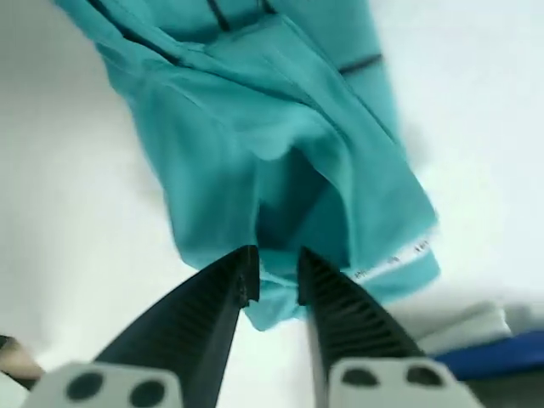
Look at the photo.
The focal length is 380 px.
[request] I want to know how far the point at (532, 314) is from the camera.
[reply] 229 millimeters
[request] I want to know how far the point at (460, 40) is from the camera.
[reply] 169 millimeters
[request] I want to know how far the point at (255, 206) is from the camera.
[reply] 182 millimeters
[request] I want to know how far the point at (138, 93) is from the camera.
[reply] 166 millimeters
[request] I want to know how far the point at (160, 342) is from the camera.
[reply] 86 millimeters
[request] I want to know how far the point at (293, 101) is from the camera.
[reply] 165 millimeters
